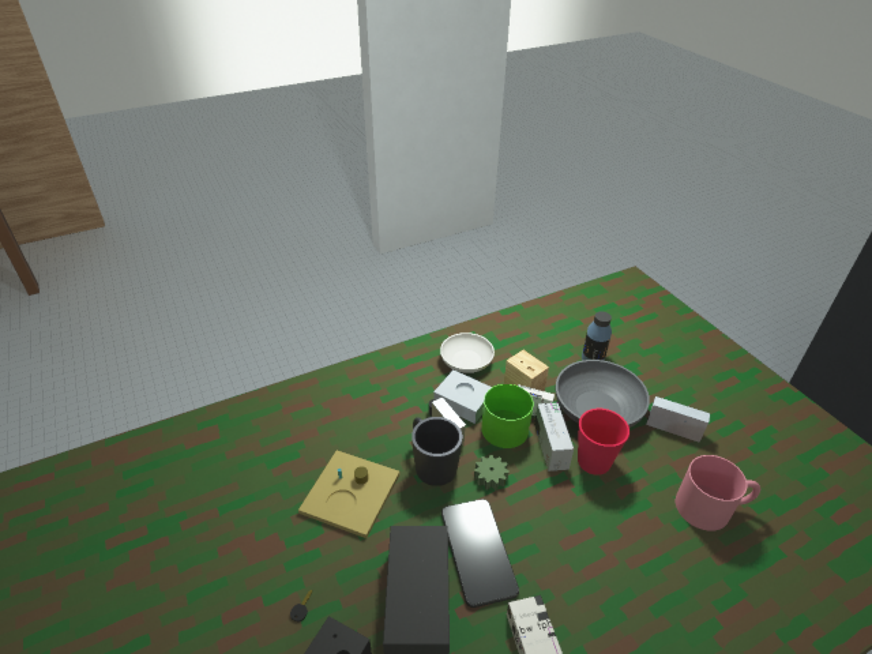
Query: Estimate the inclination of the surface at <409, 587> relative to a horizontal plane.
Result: About 0 deg
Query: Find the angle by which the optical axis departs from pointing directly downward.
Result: About 50 deg
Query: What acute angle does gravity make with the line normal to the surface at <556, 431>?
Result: About 0 deg
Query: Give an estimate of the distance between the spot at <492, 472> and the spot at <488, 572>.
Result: About 16.2 cm
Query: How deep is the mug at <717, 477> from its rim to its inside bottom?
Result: About 7.2 cm
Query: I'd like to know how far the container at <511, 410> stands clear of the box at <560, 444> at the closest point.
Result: About 1.2 cm
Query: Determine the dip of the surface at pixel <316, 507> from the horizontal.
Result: About 1 deg
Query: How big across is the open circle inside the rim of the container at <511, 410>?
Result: About 7.9 cm
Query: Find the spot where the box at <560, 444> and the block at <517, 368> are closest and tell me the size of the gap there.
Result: About 4.5 cm
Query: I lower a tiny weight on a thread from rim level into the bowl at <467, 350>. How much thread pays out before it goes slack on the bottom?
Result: About 2.4 cm
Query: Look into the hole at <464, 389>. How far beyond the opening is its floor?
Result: About 0.8 cm
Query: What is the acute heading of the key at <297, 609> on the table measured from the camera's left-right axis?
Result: About 67 deg
